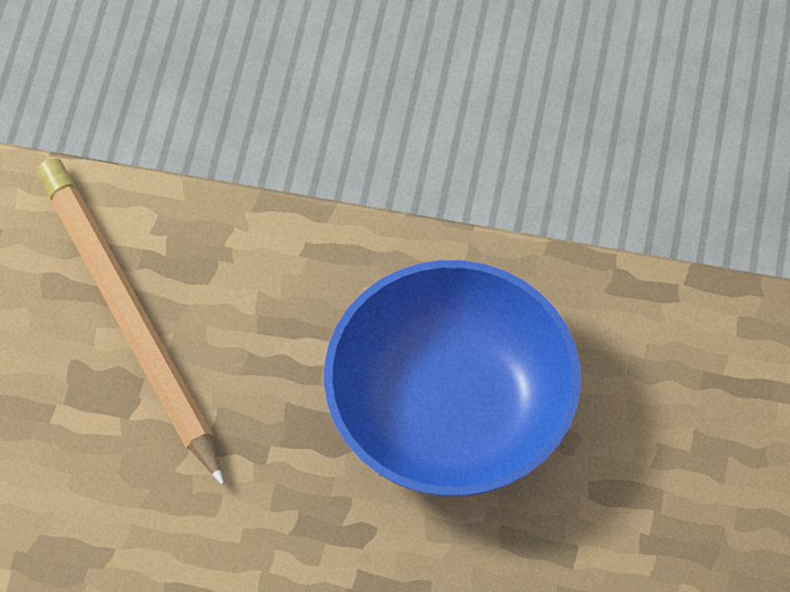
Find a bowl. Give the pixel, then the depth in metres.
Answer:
[451, 378], 0.801 metres

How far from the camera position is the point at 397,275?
79.3 cm

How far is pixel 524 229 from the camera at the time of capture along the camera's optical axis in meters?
1.859

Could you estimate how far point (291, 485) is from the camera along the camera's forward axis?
0.788 metres

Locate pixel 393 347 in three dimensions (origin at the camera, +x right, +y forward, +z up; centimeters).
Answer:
(-0.1, 80.4, -1.9)

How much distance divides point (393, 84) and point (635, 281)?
1.116 metres

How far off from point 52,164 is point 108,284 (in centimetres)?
5.5

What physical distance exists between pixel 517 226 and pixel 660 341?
1051mm

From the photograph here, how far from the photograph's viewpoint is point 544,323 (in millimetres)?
792

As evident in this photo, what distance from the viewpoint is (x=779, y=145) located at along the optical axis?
1892 millimetres

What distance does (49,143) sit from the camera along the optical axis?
74.66 inches

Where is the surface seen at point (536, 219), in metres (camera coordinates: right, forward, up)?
(0.118, 1.863, 0.064)

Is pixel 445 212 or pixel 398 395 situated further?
pixel 445 212

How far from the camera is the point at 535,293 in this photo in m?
0.790

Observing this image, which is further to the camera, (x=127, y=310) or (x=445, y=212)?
(x=445, y=212)

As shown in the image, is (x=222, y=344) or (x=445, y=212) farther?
(x=445, y=212)

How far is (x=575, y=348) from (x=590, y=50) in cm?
118.1

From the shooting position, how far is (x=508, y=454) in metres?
0.785
